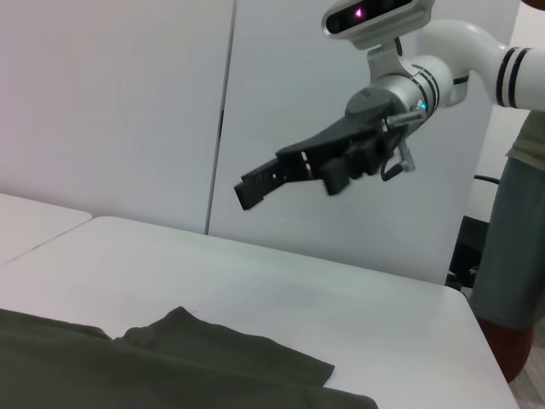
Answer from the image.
How far apart, point to point, are the sleeve at 214,359 and point 251,105?
0.425 m
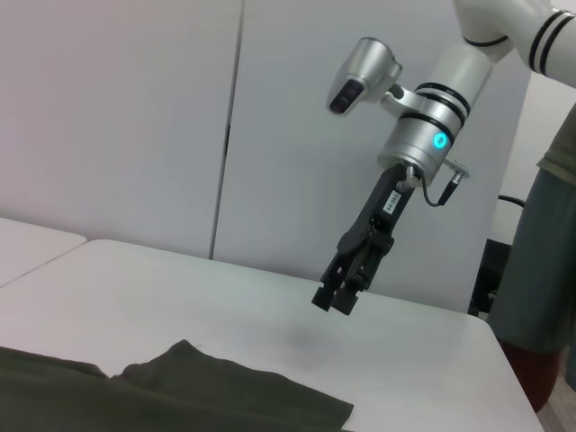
How far apart, point to point, are point 270,98 and point 134,391?
0.456 m
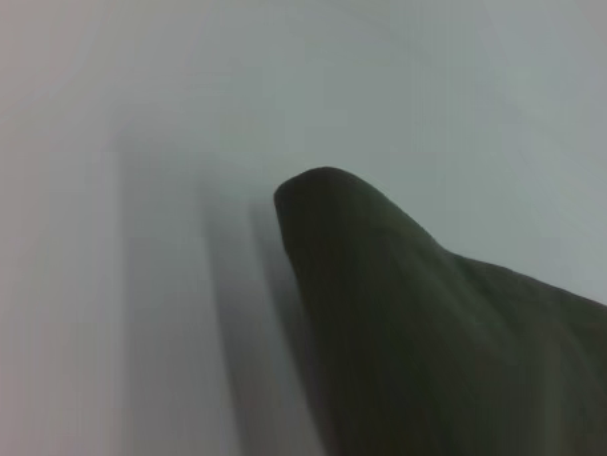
How far apart, point to point, are point 45,402 and point 419,78?
0.283 m
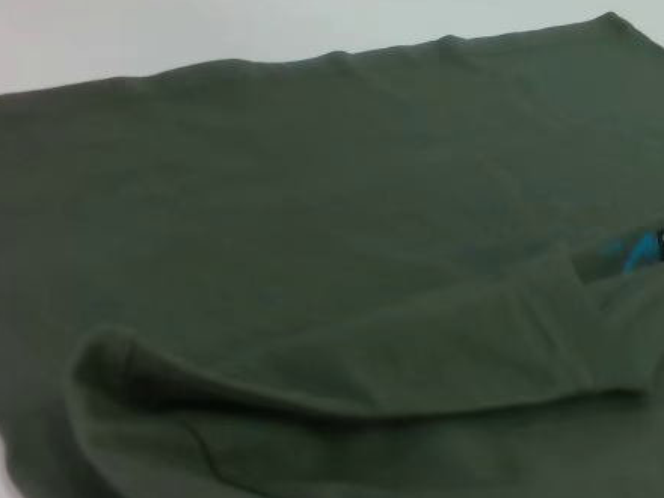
How far apart, point to point, are the shirt at 396,367 and point 344,258?
0.071 m
